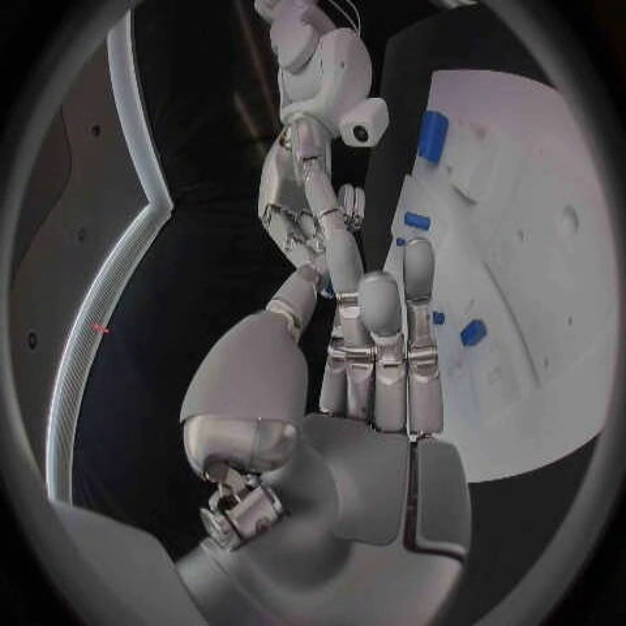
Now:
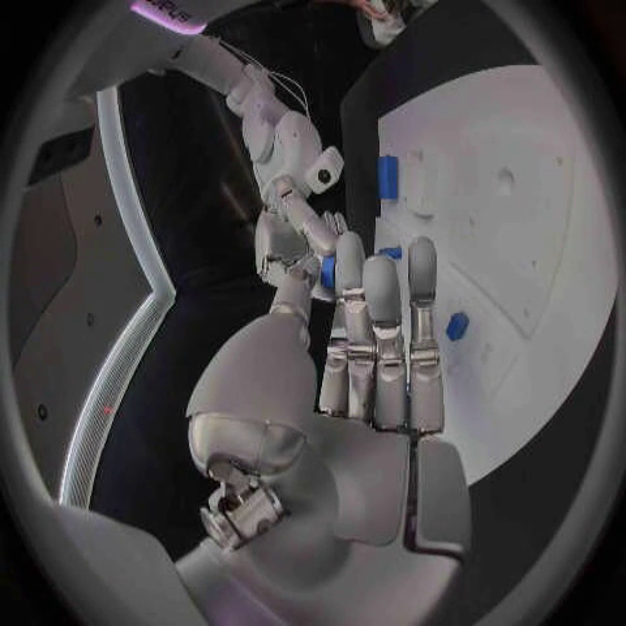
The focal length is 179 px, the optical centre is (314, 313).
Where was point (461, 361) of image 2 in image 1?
[465, 368]
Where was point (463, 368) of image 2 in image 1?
[466, 375]
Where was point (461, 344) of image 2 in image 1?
[471, 352]
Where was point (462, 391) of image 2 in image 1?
[458, 397]
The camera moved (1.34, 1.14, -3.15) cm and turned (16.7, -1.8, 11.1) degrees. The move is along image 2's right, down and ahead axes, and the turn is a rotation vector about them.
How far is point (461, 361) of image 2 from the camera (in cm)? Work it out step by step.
Same point in image 1: (465, 368)
Lens distortion: too large to triangulate
Depth by eye ≈ 16.5 cm
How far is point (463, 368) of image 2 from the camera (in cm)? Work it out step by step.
Same point in image 1: (466, 375)
Lens distortion: too large to triangulate
Depth by eye ≈ 16.0 cm
